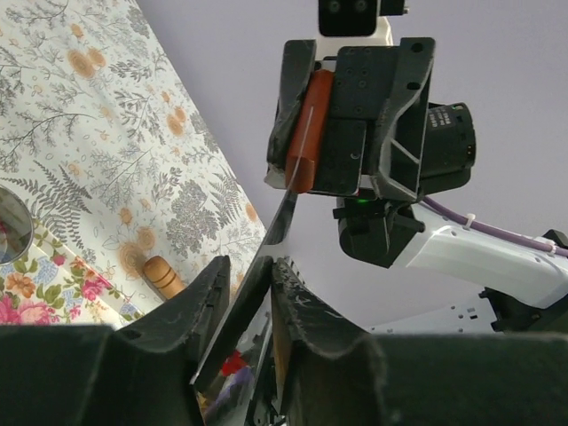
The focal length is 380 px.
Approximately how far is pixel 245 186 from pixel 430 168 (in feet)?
1.754

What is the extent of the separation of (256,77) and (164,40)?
18.6 cm

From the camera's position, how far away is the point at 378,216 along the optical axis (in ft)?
1.134

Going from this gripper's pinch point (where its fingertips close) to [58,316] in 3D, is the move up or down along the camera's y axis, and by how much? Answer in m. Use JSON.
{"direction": "down", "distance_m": 0.072}

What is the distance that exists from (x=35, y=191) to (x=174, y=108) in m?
0.343

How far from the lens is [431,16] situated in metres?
0.635

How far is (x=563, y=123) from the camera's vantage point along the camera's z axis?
672 mm

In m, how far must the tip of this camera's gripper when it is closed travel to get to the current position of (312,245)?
0.727

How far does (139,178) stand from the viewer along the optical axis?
1.640 ft

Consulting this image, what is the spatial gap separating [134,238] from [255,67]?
1.377 feet

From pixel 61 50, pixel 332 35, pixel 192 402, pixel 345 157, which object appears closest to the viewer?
pixel 192 402

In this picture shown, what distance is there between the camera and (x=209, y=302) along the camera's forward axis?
0.315ft

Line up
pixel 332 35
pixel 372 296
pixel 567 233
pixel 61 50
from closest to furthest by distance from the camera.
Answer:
pixel 332 35 → pixel 61 50 → pixel 567 233 → pixel 372 296

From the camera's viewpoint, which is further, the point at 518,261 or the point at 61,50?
the point at 61,50

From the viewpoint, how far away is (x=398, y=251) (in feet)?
1.243

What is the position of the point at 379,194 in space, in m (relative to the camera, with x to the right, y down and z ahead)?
(0.056, -0.011, 0.230)

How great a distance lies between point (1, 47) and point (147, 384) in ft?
1.534

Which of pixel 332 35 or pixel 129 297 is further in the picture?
pixel 129 297

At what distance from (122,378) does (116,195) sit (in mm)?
449

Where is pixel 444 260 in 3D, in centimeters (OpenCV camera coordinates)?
(16.0, 4.8, 39.5)

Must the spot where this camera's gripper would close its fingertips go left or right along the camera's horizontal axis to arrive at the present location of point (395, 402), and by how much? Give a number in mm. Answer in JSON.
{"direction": "right", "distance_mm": 24}

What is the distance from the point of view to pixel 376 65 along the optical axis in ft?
0.825

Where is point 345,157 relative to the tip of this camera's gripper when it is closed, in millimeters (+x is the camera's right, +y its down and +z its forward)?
(53, -56, 99)

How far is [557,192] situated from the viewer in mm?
724

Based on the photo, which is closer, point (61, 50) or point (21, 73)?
point (21, 73)

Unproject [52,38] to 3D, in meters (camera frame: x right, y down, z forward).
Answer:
(-0.283, -0.214, 0.443)

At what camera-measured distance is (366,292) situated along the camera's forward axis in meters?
0.903
